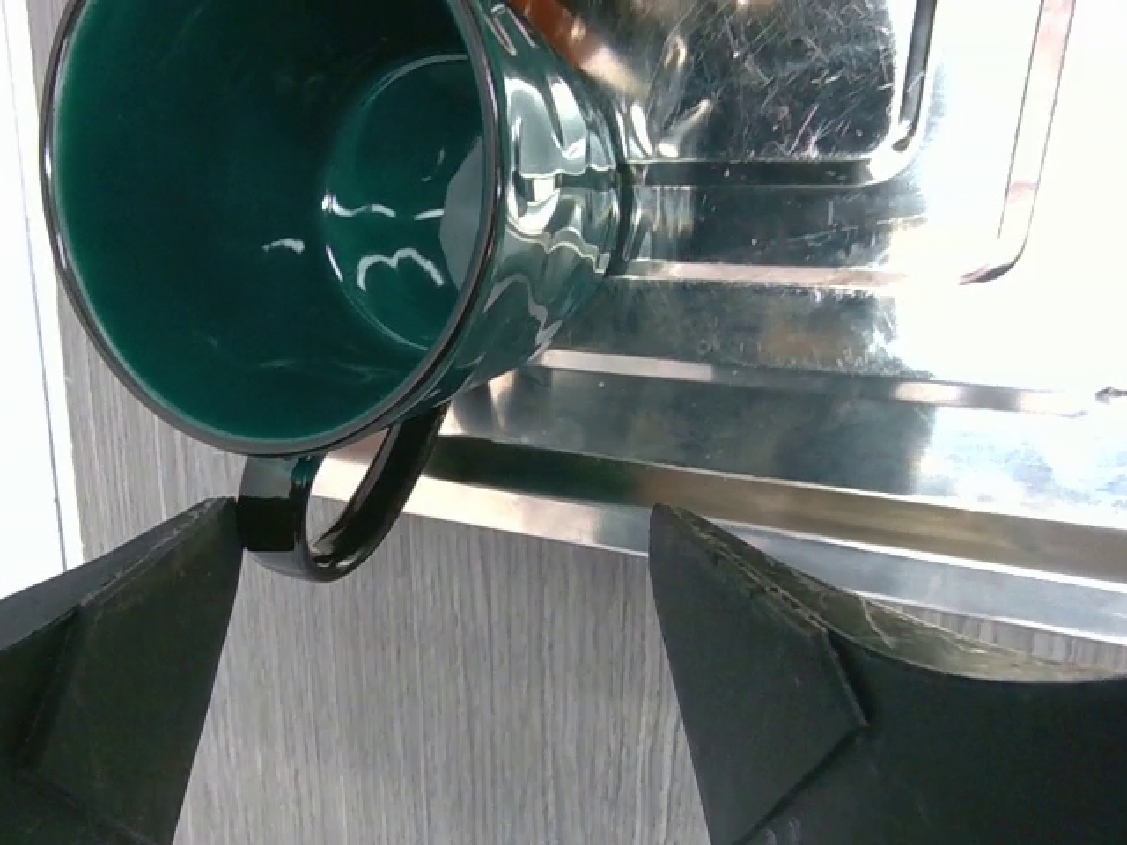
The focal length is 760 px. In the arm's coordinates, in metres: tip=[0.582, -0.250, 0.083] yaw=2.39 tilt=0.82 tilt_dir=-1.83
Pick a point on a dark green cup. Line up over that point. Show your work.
Dark green cup: at (328, 166)
Where the gripper would land: (537, 467)
Gap right in the picture: about -0.040 m
Gap up in the picture: about 0.072 m
Picture right, in the arm's axes = (cos(yaw), sin(yaw)) = (cos(2.39), sin(2.39)) = (-0.731, 0.683)
Picture up, in the arm's axes = (-sin(yaw), cos(yaw)) = (-0.683, -0.731)
Move = gap right * picture right + gap up * picture up = -0.040 * (-0.731, 0.683) + 0.072 * (-0.683, -0.731) = (-0.020, -0.080) m
Goal = tip + move = (0.582, -0.250) + (-0.020, -0.080) = (0.562, -0.330) m
Distance to move = sqrt((-0.020)^2 + (-0.080)^2) = 0.082 m
Lined up already (within 0.02 m)? 0.082 >= 0.02, so no
